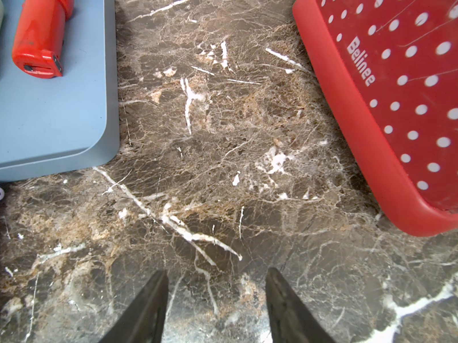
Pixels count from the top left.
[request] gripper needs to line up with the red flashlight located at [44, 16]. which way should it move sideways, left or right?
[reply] left
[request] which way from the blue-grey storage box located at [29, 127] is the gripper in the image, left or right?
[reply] right
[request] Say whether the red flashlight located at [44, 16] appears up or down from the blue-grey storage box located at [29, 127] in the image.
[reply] up
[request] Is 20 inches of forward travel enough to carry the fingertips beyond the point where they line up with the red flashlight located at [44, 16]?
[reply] yes
